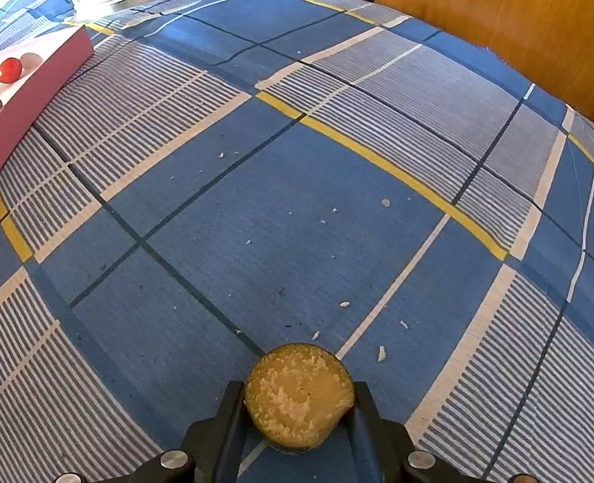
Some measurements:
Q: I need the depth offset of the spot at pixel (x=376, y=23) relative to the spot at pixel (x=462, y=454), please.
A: The spot at pixel (x=376, y=23) is farther by 0.168 m.
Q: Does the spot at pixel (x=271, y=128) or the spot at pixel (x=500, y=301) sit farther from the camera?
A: I'd go with the spot at pixel (x=271, y=128).
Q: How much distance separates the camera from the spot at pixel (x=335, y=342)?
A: The spot at pixel (x=335, y=342) sits about 0.130 m away.
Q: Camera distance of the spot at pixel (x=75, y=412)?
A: 0.107 m, roughly.
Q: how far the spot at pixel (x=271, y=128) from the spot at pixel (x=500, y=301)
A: Somewhere around 0.144 m.
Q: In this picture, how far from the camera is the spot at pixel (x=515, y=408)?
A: The depth is 0.116 m.
